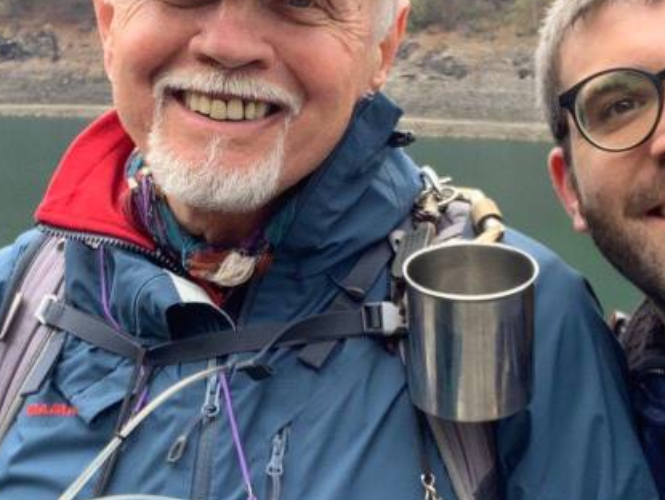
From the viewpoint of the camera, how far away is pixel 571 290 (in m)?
1.83

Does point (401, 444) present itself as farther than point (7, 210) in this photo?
No

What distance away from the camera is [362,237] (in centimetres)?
179

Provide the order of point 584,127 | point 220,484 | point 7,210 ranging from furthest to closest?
point 7,210
point 584,127
point 220,484

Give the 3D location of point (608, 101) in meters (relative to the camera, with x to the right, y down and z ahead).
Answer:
(0.48, -0.26, 1.95)

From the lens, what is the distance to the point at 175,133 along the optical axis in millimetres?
1837

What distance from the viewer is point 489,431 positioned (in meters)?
1.71

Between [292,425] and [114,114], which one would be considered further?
[114,114]

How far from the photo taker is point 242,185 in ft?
5.86

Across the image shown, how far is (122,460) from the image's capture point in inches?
67.7

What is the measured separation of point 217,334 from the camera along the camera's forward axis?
68.3 inches

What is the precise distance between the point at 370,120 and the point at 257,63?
8.5 inches

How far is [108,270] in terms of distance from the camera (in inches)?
72.8

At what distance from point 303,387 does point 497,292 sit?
333 mm

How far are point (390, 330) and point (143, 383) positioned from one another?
0.40m

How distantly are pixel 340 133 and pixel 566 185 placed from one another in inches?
21.4

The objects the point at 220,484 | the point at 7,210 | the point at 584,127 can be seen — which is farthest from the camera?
the point at 7,210

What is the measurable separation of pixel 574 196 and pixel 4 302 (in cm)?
109

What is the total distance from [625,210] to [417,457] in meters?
0.60

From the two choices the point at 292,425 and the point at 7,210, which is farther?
the point at 7,210

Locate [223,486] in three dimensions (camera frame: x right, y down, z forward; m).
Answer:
(-0.17, 0.36, 1.67)

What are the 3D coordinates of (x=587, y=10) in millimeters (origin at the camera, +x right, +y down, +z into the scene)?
(463, -435, 2018)

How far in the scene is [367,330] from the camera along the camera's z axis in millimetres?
1718
